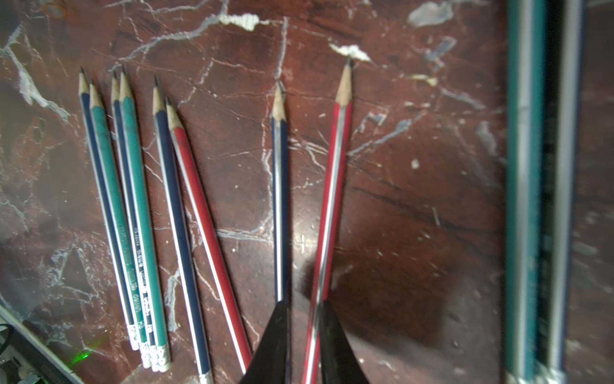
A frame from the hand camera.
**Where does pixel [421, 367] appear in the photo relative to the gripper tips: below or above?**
Pixel [421, 367] appears below the gripper tips in the photo.

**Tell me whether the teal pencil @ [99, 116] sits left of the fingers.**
yes

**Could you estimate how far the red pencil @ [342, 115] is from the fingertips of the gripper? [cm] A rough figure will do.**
Approximately 8 centimetres.

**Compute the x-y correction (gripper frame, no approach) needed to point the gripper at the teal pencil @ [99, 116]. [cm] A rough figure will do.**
Go 13 centimetres to the left and 7 centimetres up.

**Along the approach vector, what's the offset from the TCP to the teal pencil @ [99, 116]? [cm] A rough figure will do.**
About 8 centimetres, forward only.

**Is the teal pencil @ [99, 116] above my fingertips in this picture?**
Yes.

